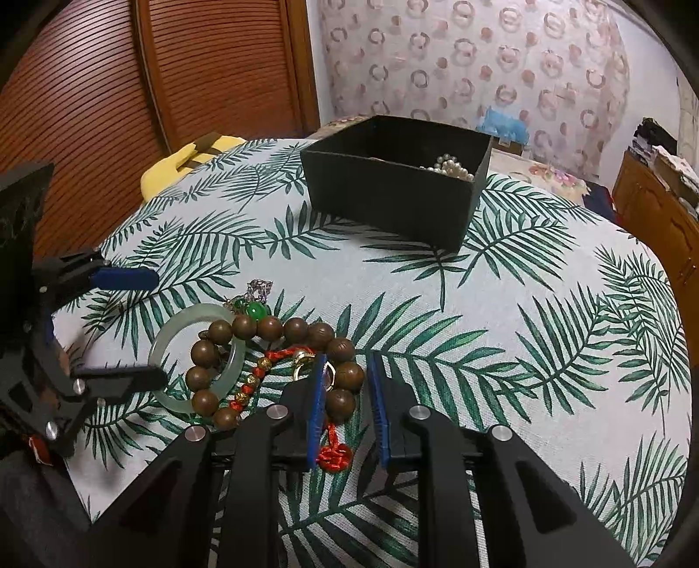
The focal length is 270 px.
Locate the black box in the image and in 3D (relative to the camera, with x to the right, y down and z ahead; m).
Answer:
(393, 192), at (0.030, -0.067, 0.166)

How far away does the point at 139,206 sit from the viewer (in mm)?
672

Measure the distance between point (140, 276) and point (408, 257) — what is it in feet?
0.658

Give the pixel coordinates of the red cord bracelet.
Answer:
(334, 455)

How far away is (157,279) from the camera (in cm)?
17.2

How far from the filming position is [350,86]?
170.6cm

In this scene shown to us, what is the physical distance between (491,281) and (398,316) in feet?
0.227

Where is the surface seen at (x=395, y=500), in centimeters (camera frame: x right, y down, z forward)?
(2.0, 8.7, 8.8)

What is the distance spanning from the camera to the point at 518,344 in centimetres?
12.7

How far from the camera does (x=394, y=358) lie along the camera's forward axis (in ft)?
0.434

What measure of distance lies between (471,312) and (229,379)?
13.8 centimetres

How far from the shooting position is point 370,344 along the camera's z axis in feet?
0.456

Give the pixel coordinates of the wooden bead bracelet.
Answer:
[267, 328]

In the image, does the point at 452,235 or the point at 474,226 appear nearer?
the point at 452,235

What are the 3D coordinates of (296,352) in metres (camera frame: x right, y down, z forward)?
(-0.026, 0.029, 0.133)

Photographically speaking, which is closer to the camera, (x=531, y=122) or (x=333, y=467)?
(x=333, y=467)

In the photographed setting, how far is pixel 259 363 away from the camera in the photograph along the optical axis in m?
0.129

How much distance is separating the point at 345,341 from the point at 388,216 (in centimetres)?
10.1

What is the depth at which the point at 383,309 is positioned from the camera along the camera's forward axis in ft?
0.501

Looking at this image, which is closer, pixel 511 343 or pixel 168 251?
pixel 511 343
